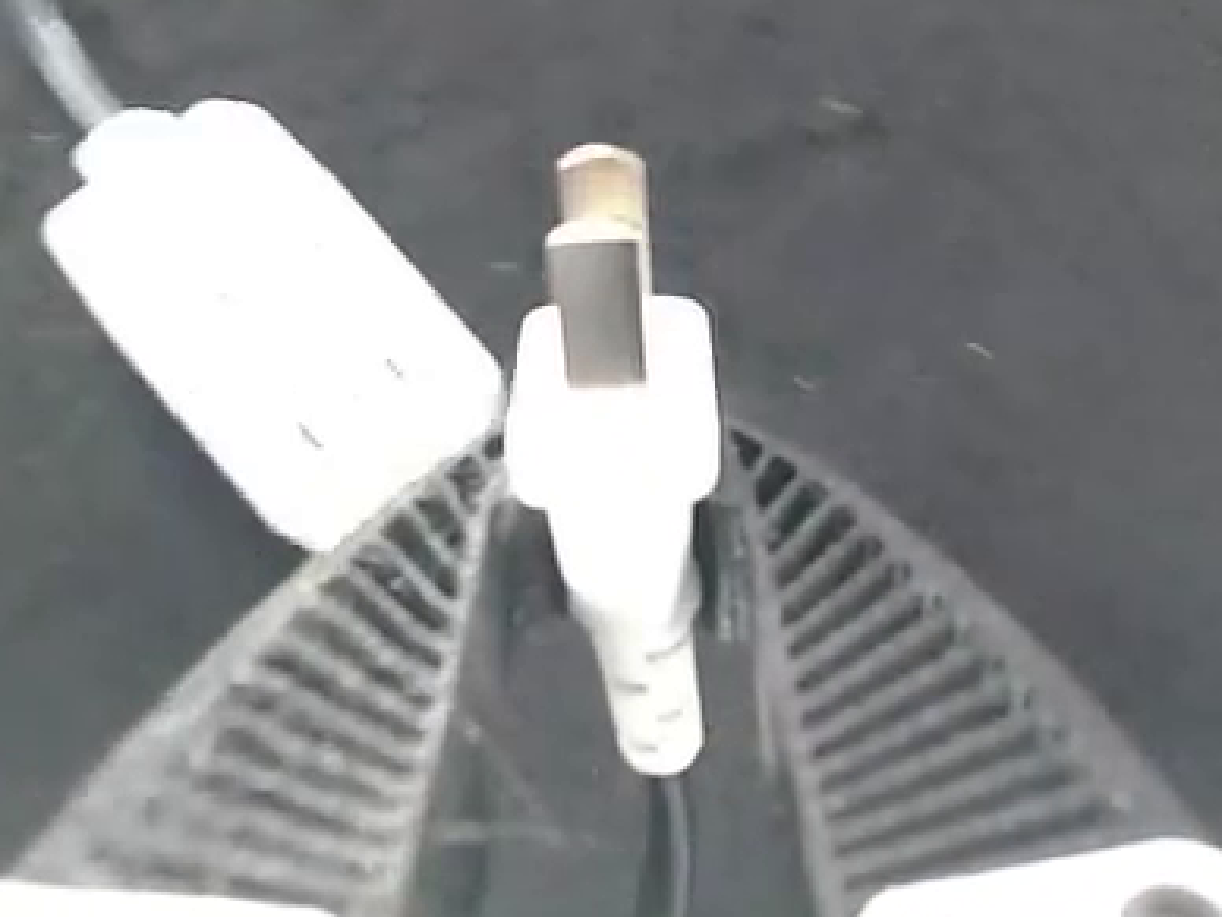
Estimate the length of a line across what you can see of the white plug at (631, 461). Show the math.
Actual size ≈ 1.6 cm
Opposite edges: (508, 461), (719, 461)
Size in pixels = 719 - 508 = 211 px
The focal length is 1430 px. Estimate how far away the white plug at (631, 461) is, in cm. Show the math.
Distance = focal length · actual size / size in pixels = 1430 · 1.6 / 211 = 10.8 cm
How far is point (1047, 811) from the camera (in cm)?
8.4
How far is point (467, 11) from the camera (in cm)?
19.3
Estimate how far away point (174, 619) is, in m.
0.17
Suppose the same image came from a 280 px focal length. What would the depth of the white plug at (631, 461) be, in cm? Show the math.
Distance = focal length · actual size / size in pixels = 280 · 1.6 / 211 = 2.1 cm
